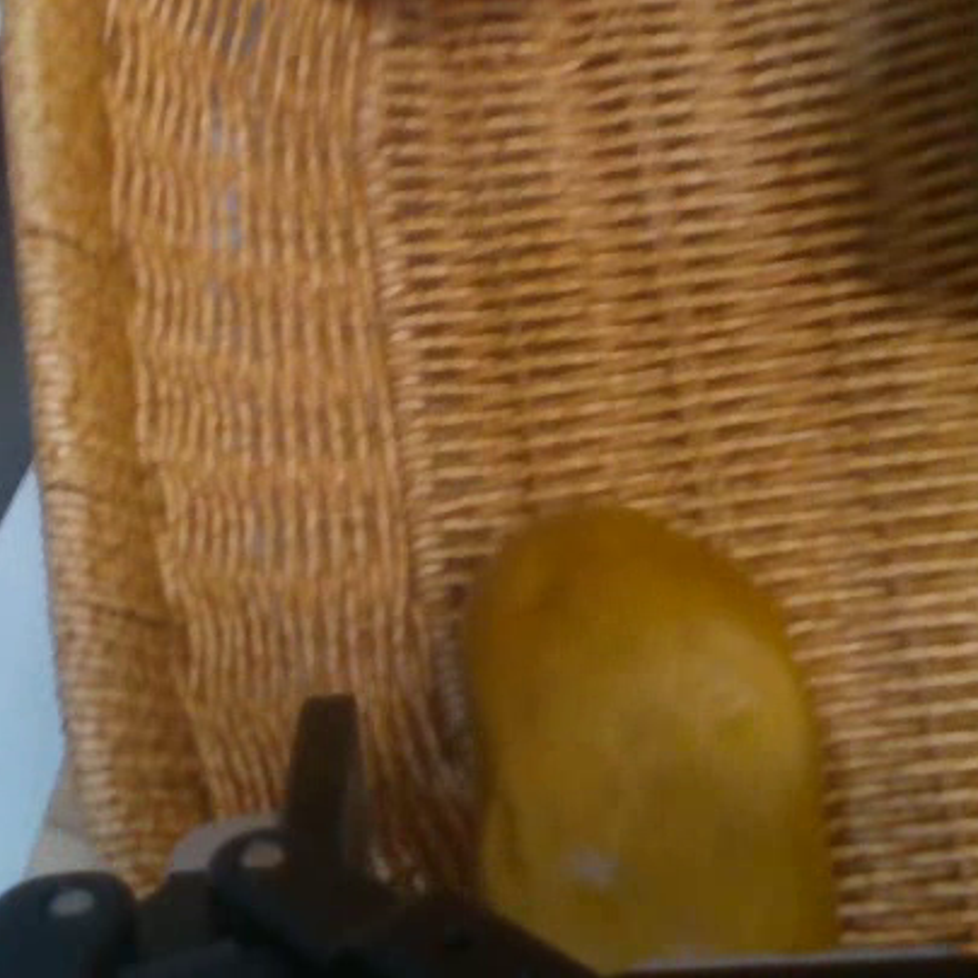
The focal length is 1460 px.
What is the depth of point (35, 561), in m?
0.31
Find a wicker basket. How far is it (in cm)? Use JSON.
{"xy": [409, 264], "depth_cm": 29.4}
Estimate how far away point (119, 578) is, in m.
0.25
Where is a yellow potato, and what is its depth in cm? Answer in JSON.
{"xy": [638, 699], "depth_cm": 22.3}
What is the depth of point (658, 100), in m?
0.29
